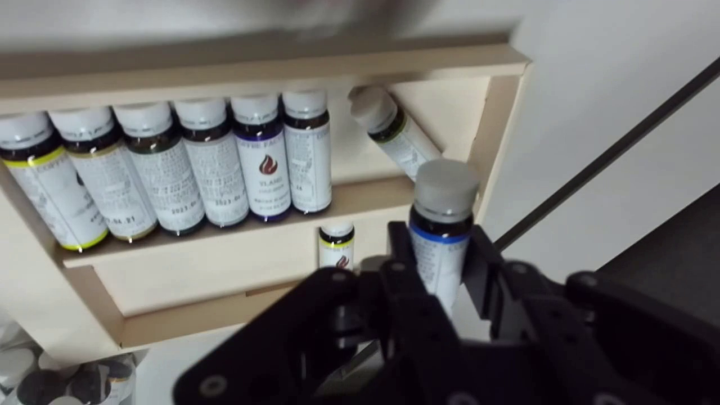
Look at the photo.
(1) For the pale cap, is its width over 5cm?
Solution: No
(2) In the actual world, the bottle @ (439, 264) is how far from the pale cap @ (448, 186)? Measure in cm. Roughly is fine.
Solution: Around 3cm, point to point.
